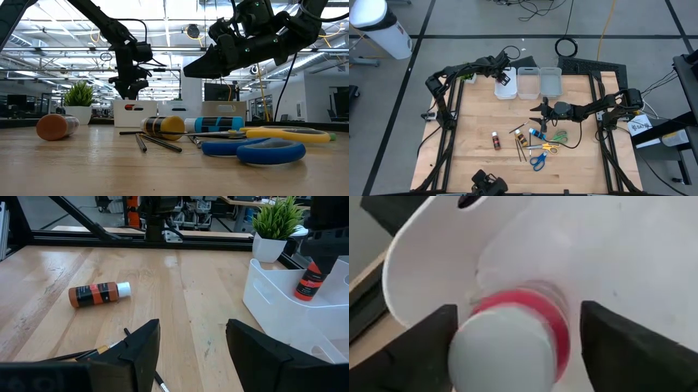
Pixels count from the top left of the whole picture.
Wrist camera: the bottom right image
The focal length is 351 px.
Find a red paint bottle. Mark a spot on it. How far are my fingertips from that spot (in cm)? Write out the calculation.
Where the fingertips would meet: at (516, 314), depth ~ 11.0 cm
Red paint bottle: at (516, 346), depth ~ 8.4 cm
Ahead = object depth - fingertip depth = 8.4 - 11.0 = -2.6 cm
Right of the fingertips ~ -0.2 cm
Down from the fingertips ~ 0.3 cm
Total distance = sqrt(ahead**2 + right**2 + down**2) = sqrt((-2.6)**2 + (-0.2)**2 + 0.3**2) = 2.6 cm
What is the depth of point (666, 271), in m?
0.17
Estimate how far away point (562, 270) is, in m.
0.18
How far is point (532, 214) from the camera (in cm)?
18.5
